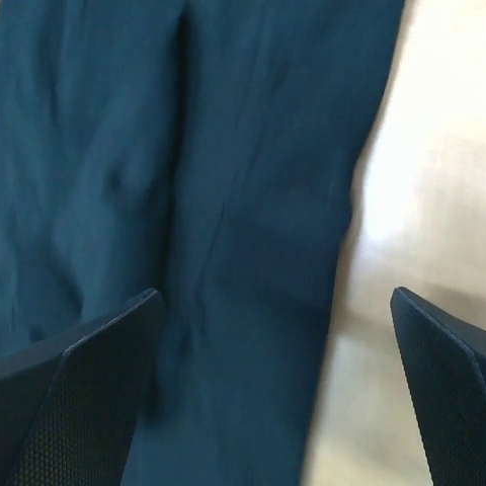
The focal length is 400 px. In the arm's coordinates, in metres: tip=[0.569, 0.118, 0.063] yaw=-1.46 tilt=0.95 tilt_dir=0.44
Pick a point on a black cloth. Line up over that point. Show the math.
Black cloth: pixel (169, 146)
Where the gripper would land: (315, 287)
Error right in the picture ≈ -0.080 m
Error up in the picture ≈ 0.073 m
Picture right, in the arm's axes = (cos(yaw), sin(yaw)) = (cos(-1.46), sin(-1.46)) = (0.111, -0.994)
Picture up, in the arm's axes = (-sin(yaw), cos(yaw)) = (0.994, 0.111)
Move = error right × picture right + error up × picture up = -0.080 × (0.111, -0.994) + 0.073 × (0.994, 0.111) = (0.064, 0.088) m
New position = tip + move = (0.569, 0.118) + (0.064, 0.088) = (0.633, 0.206) m
Length of the move = √(0.064² + 0.088²) = 0.109 m
Lined up already (within 0.02 m)? 0.109 ≥ 0.02, so no
